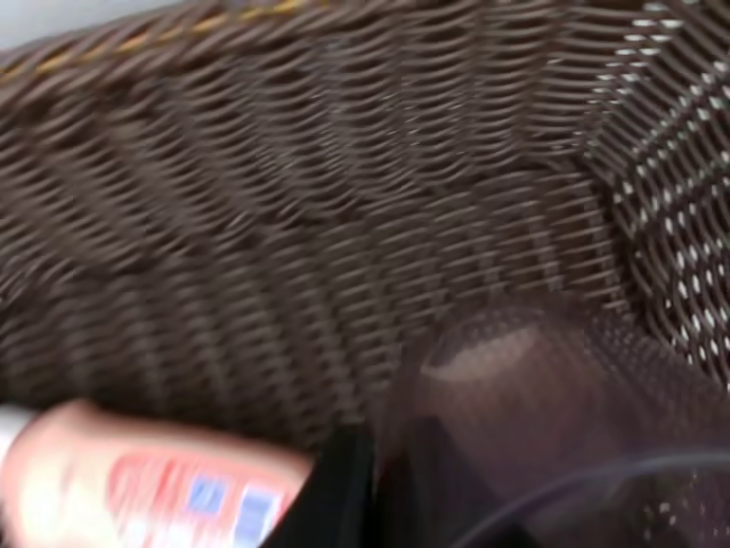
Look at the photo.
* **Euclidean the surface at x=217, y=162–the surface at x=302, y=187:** 3.8cm
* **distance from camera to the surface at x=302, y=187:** 25.7cm
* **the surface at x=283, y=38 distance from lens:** 19.2cm
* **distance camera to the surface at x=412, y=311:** 27.5cm
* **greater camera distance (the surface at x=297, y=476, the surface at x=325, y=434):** The surface at x=325, y=434
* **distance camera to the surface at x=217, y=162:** 23.0cm
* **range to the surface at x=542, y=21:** 21.1cm
